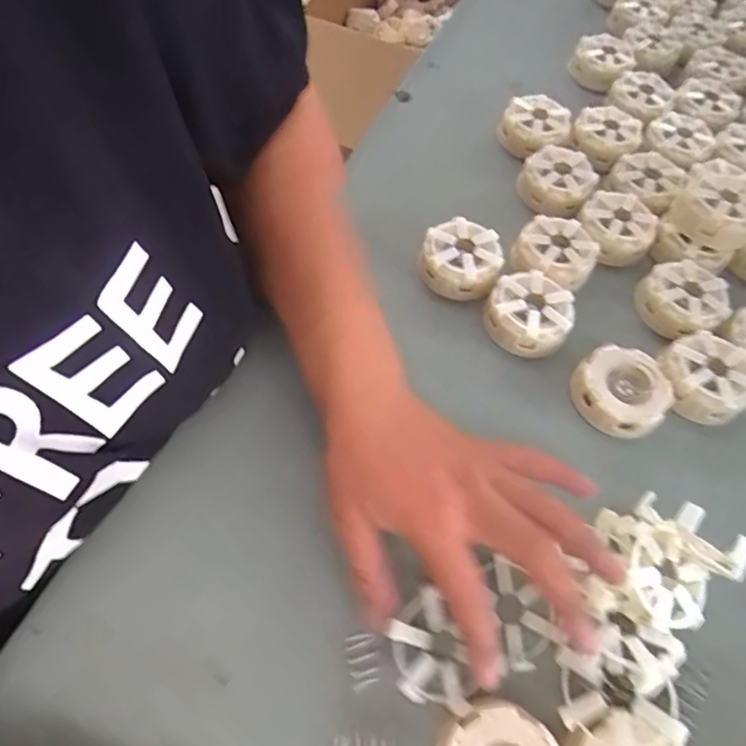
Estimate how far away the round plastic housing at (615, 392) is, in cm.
36.9
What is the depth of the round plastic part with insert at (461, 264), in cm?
41.4
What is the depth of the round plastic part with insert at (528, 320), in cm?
39.1
